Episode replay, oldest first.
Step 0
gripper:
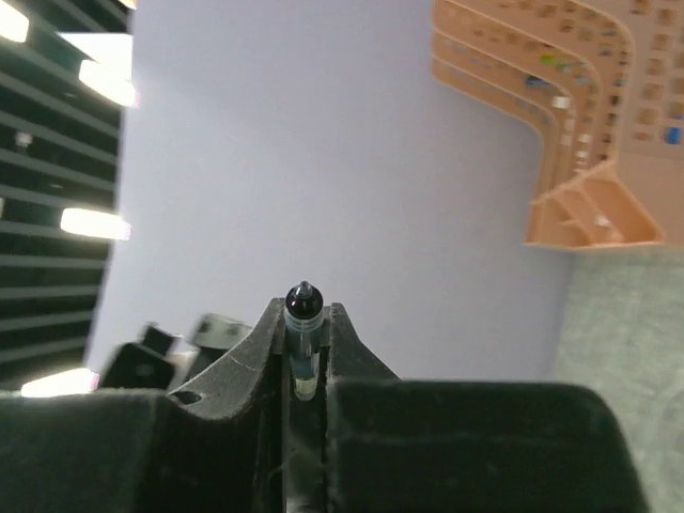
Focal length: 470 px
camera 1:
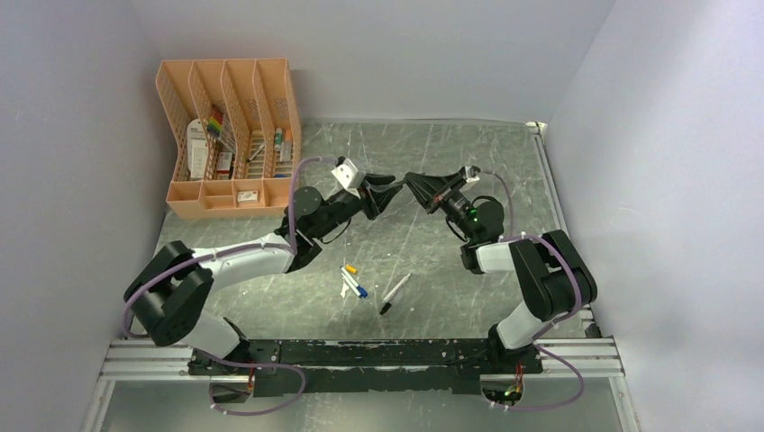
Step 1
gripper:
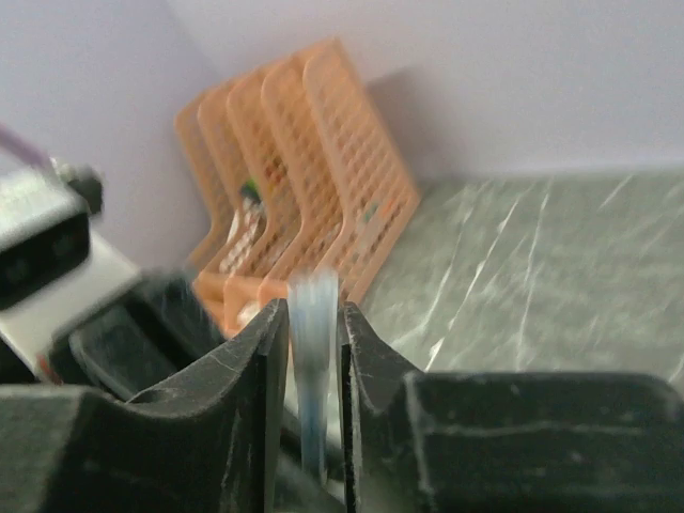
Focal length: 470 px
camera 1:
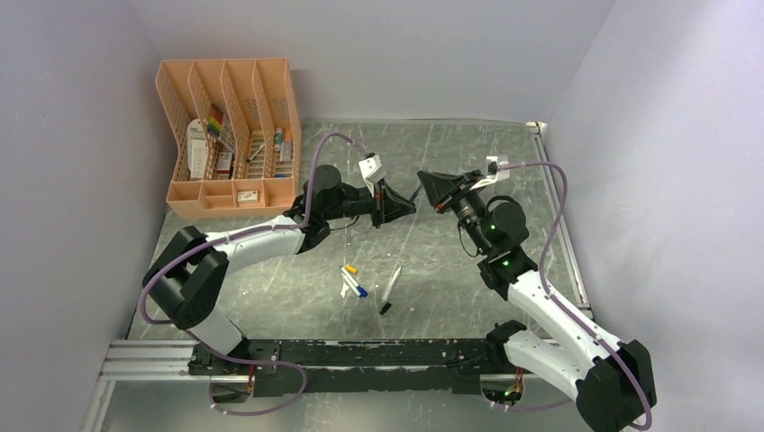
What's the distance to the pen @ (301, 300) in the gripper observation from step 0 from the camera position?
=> 125 millimeters
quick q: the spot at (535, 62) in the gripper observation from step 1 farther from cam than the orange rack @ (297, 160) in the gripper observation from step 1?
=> no
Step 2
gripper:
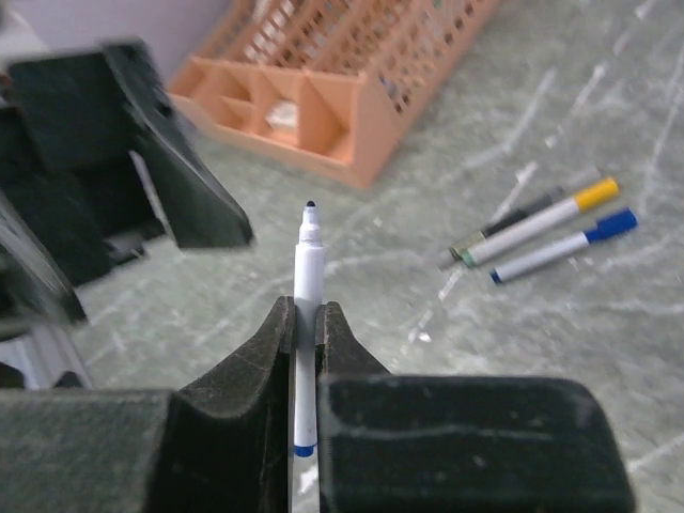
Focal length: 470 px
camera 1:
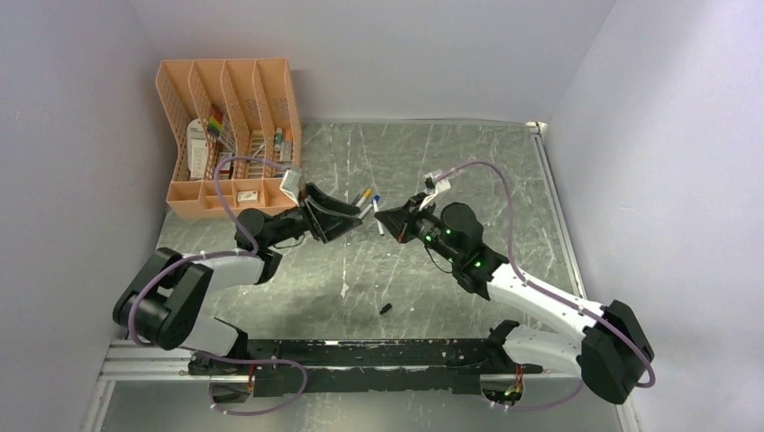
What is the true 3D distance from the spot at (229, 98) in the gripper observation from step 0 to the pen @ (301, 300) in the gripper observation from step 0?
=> 817 millimeters
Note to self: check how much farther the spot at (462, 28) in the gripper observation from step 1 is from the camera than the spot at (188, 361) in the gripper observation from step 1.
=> 367 millimeters
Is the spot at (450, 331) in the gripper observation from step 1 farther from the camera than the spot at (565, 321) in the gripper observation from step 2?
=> yes
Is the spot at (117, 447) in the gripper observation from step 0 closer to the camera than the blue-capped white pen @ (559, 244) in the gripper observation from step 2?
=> yes
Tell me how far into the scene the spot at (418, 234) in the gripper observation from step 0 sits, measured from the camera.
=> 806 millimeters
